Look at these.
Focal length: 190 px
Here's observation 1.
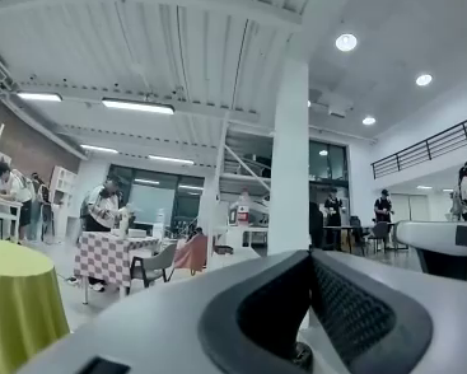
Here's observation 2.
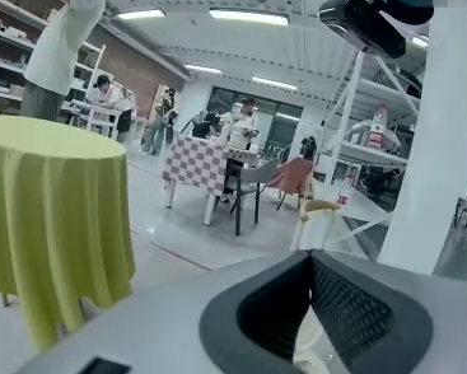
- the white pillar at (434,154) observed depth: 0.61 metres
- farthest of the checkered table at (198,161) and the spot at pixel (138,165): The spot at pixel (138,165)
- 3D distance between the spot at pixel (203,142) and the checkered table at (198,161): 0.19 metres
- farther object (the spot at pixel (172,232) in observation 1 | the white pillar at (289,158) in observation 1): The spot at pixel (172,232) in observation 1
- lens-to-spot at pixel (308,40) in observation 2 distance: 2.60 metres
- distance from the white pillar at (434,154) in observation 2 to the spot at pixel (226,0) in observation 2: 3.48 metres
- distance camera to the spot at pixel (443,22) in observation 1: 1.55 metres
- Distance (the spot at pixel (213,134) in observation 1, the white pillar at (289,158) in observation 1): 3.23 metres
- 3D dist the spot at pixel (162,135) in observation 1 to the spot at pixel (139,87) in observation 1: 1.90 metres
